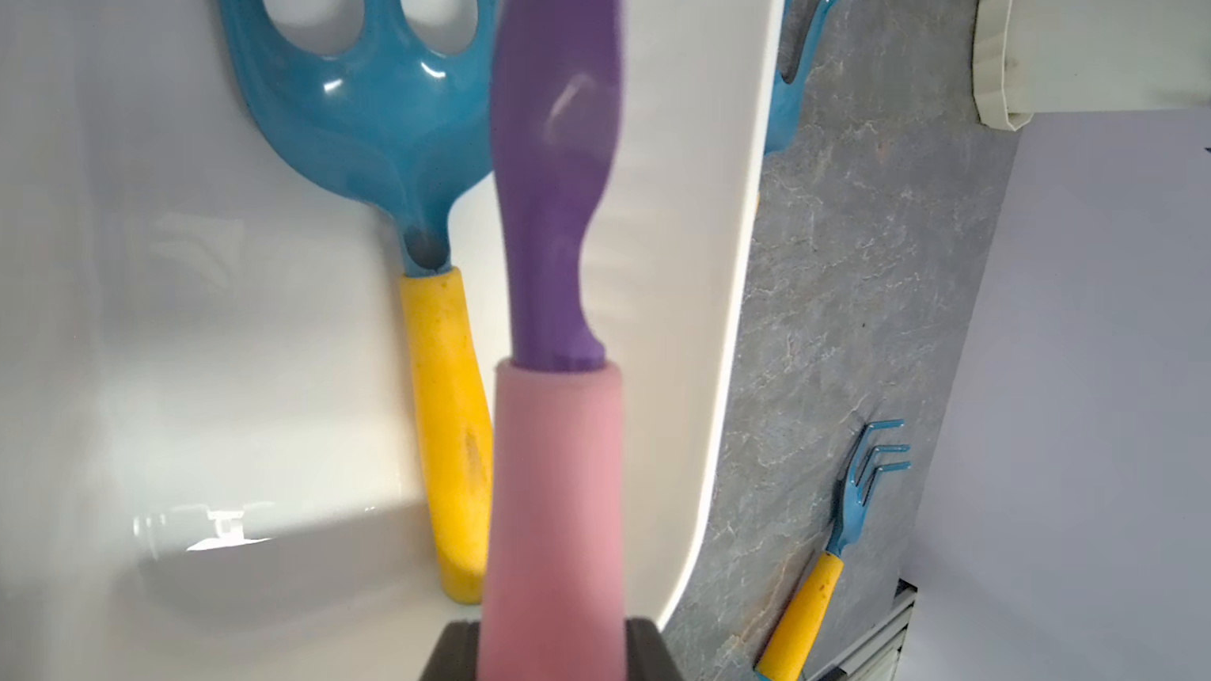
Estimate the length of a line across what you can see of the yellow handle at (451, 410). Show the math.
Real size ≈ 9.7 cm
Opposite edges: (434, 276), (476, 601)
Size in the image = √((476 - 434)² + (601 - 276)²) = 328 px
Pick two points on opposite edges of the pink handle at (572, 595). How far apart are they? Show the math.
Real size ≈ 1.8 cm
Opposite edges: (484, 595), (623, 595)
Size in the image = 623 - 484 = 139 px
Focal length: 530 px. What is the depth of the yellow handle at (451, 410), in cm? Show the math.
Distance = focal length · real size / size in the image = 530 · 9.7 / 328 = 15.7 cm
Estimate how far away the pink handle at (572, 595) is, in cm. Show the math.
Distance = focal length · real size / size in the image = 530 · 1.8 / 139 = 6.9 cm
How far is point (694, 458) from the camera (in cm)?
16.5
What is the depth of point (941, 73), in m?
0.366
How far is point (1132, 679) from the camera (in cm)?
50.9
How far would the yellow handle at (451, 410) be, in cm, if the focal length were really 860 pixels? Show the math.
Distance = focal length · real size / size in the image = 860 · 9.7 / 328 = 25.4 cm
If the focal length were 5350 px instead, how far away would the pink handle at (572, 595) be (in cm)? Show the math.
Distance = focal length · real size / size in the image = 5350 · 1.8 / 139 = 69.3 cm
